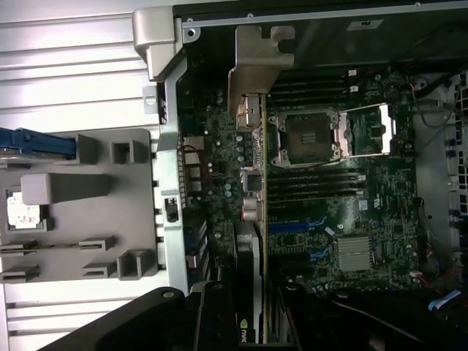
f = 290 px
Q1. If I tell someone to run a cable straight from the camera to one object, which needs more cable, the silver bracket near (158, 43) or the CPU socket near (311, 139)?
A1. the CPU socket

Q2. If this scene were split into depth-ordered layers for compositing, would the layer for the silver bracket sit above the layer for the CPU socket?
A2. yes

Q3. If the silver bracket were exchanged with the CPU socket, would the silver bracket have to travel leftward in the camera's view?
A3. no

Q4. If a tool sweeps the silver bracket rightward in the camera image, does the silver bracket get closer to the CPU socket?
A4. yes

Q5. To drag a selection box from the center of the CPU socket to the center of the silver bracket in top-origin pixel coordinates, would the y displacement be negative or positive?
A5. negative

